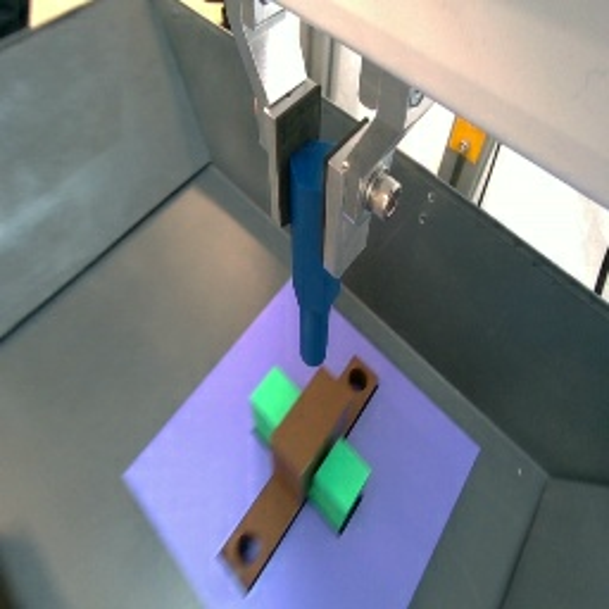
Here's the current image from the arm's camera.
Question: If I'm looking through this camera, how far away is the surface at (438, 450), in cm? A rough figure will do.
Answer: Depth: 34 centimeters.

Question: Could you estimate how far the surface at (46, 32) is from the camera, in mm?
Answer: About 454 millimeters from the camera.

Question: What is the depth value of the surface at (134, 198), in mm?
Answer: Roughly 516 millimeters.

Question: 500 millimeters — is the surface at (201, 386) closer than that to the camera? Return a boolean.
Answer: true

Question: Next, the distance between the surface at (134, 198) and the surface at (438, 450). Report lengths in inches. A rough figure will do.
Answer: approx 18 inches

